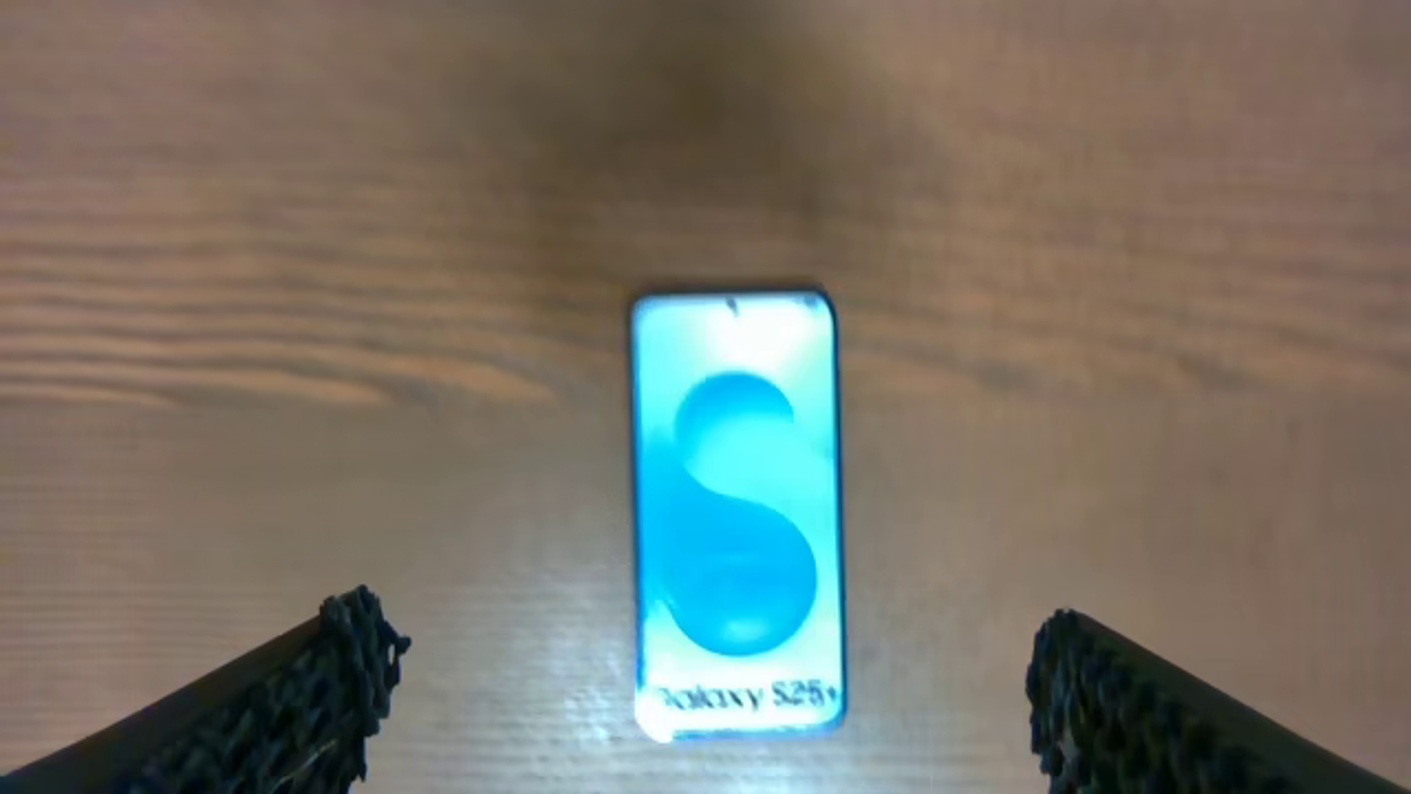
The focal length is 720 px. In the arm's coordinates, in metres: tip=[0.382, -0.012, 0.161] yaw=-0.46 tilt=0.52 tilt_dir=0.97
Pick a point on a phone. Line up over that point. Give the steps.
Phone: at (741, 660)
Where the gripper would land: (673, 516)
Gap right in the image ≈ 0.025 m
Gap up in the image ≈ -0.052 m
Image right, in the arm's axes = (cos(yaw), sin(yaw)) = (cos(-0.46), sin(-0.46)) = (0.896, -0.444)
Image up, in the arm's axes = (-sin(yaw), cos(yaw)) = (0.444, 0.896)
Move = gap right × image right + gap up × image up = 0.025 × (0.896, -0.444) + (-0.052) × (0.444, 0.896) = (-0.001, -0.058) m
Goal = tip + move = (0.382, -0.012) + (-0.001, -0.058) = (0.381, -0.070) m
Distance to move = √((-0.001)² + (-0.058)²) = 0.058 m
Already lined up (within 0.02 m)? 0.058 ≥ 0.02, so no
